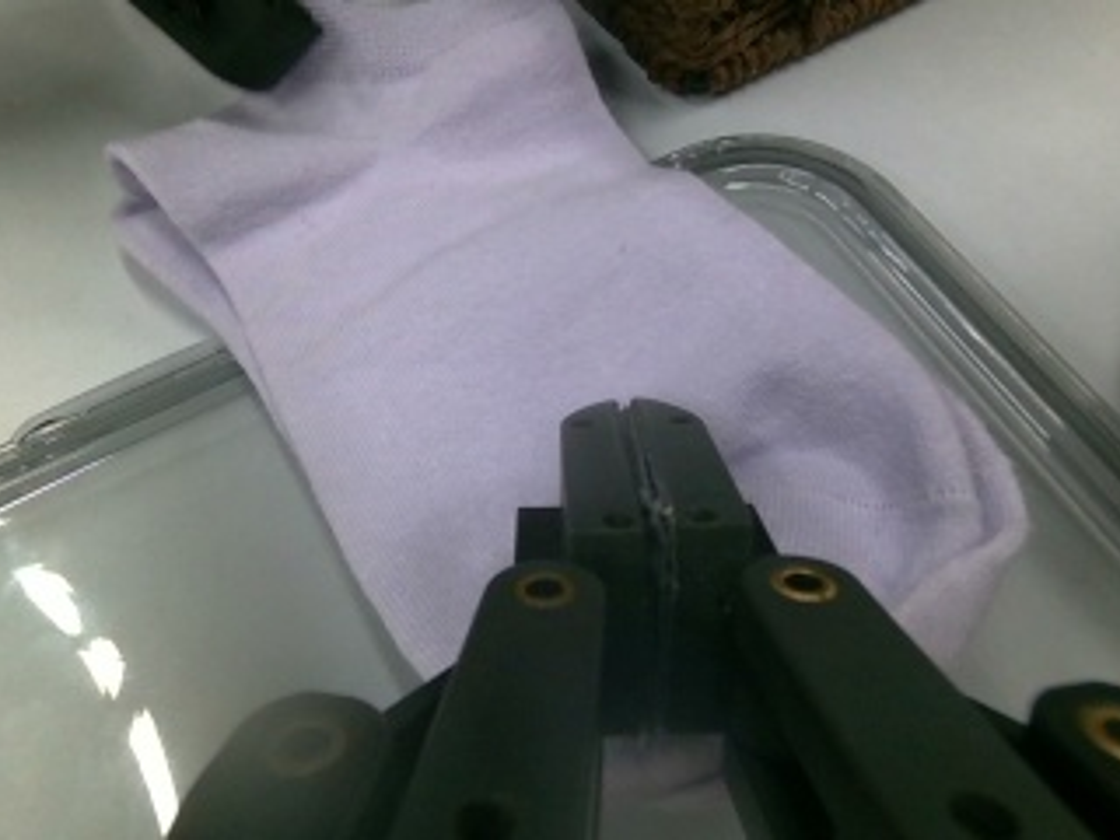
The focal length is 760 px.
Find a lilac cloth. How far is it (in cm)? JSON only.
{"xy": [460, 278], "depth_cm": 12.8}
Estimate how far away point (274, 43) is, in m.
0.151
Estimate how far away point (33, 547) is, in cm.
13.2
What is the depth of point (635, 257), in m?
0.121
